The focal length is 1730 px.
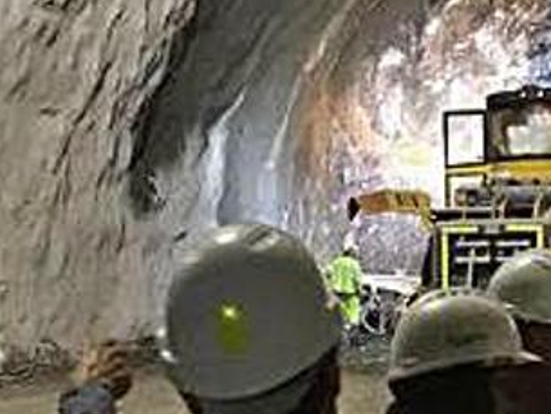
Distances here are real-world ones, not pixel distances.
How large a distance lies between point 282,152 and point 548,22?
3.24 metres

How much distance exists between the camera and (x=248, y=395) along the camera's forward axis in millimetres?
1861

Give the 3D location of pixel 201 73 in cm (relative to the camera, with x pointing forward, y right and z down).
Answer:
(1197, -51, -93)

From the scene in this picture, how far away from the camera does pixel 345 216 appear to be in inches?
647

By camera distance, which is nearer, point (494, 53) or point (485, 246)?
point (485, 246)

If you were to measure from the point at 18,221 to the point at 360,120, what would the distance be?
24.2 feet

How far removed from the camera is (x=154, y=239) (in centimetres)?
1193

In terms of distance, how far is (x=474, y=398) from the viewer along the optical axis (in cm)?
243

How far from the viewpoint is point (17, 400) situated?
29.5 ft

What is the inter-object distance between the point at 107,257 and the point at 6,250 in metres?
1.56

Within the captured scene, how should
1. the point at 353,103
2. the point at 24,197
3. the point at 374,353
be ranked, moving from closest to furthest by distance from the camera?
the point at 24,197
the point at 374,353
the point at 353,103

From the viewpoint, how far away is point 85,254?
1070 centimetres

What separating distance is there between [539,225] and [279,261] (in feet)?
29.0

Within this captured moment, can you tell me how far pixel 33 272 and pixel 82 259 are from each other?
0.73 meters

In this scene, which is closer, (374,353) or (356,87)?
(374,353)

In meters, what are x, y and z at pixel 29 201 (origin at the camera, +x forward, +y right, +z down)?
(9.76, -1.37, -0.03)

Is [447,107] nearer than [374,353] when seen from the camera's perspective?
No

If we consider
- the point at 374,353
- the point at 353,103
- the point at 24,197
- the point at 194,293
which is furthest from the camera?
the point at 353,103

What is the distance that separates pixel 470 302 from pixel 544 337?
77cm

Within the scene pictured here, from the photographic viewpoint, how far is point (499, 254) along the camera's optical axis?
10785mm

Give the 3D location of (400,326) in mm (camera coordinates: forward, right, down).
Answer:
(2633, 190, 182)

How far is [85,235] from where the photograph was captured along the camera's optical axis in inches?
420

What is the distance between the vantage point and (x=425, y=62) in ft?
54.8
